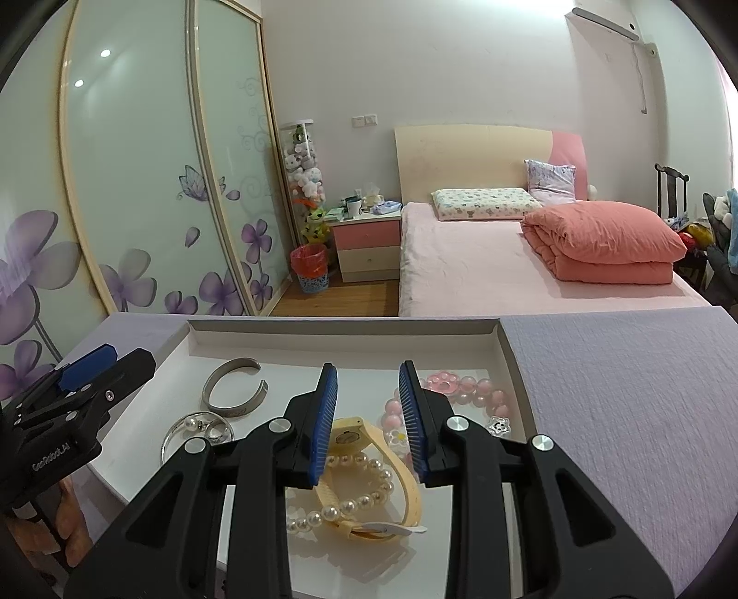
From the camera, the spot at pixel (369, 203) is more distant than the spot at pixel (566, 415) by 1.75m.
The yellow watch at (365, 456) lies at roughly 0.15m from the camera.
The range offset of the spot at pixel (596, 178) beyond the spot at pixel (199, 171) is 0.46m.
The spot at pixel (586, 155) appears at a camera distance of 1.55m.
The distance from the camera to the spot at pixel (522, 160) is 1.65m.
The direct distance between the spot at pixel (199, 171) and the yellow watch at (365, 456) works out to 1.51m.
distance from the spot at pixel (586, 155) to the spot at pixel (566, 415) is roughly 2.44m
